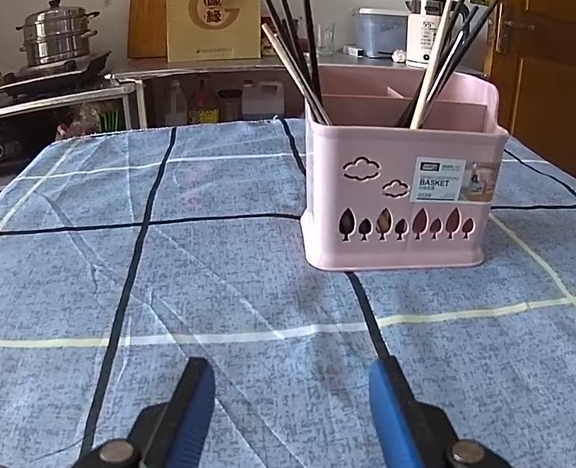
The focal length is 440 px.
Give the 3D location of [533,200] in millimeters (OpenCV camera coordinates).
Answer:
(279, -41, 439)

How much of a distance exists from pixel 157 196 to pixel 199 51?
1074 mm

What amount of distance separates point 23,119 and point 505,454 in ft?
5.098

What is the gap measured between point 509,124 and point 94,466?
1667 millimetres

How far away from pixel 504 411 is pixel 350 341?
103 mm

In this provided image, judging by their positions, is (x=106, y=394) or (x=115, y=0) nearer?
(x=106, y=394)

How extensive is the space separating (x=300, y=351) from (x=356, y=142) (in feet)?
0.454

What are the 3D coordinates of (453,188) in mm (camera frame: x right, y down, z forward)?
(120, -34, 301)

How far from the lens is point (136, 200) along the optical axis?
42.1 cm

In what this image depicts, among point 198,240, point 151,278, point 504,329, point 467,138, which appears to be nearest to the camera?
point 504,329

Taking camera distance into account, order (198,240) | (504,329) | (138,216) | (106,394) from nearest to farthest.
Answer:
1. (106,394)
2. (504,329)
3. (198,240)
4. (138,216)

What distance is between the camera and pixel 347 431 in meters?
0.198

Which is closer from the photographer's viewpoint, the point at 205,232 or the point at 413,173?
the point at 413,173

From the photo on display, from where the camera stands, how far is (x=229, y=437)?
194mm

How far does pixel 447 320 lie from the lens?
269 millimetres

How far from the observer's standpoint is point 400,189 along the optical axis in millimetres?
300

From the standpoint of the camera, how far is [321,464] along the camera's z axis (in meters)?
0.181

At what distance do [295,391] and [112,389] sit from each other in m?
0.101

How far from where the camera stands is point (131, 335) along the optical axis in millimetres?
255

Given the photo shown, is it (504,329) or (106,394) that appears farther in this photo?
(504,329)

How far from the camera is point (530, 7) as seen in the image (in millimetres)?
1207

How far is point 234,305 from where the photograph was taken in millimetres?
283

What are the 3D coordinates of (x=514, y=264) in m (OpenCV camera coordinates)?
(0.189, 0.023, 0.326)
